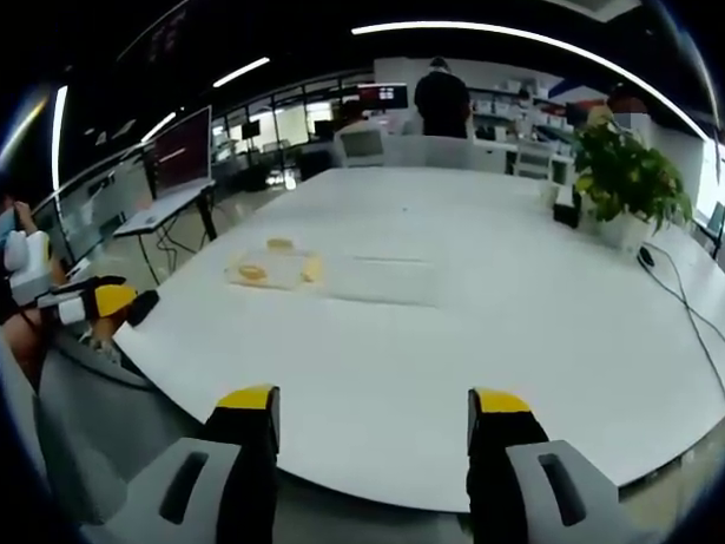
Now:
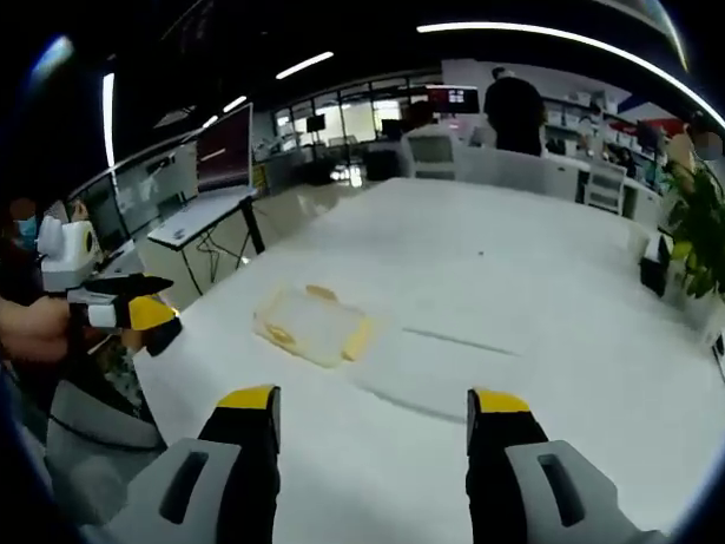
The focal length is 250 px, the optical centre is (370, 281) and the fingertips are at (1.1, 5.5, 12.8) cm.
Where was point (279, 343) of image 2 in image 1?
[251, 283]
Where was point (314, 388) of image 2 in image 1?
[283, 307]
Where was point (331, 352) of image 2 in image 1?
[294, 279]
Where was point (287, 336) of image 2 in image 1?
[258, 272]
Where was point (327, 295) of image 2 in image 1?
[285, 245]
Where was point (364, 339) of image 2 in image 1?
[319, 267]
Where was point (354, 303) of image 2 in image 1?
[308, 249]
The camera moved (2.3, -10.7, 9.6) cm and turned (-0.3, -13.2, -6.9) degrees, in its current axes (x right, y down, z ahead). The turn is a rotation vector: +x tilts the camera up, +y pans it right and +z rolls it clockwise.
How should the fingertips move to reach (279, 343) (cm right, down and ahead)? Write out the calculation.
In image 1: (251, 283)
Lens distortion: too large to triangulate
Depth by eye: about 32.7 cm
Right of the camera: about -12.7 cm
Down from the camera: about 8.8 cm
From the fingertips = (right, down, depth) - fingertips = (-12.7, 8.8, 32.7) - (1.1, 5.5, 12.8) = (-13.8, 3.3, 19.9) cm
Would the fingertips close on that exact spot? no
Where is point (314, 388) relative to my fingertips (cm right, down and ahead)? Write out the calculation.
In image 1: (283, 307)
Lens distortion: too large to triangulate
Depth by eye: about 27.2 cm
Right of the camera: about -6.7 cm
Down from the camera: about 12.8 cm
From the fingertips = (right, down, depth) - fingertips = (-6.7, 12.8, 27.2) - (1.1, 5.5, 12.8) = (-7.8, 7.3, 14.4) cm
Would the fingertips close on that exact spot? no
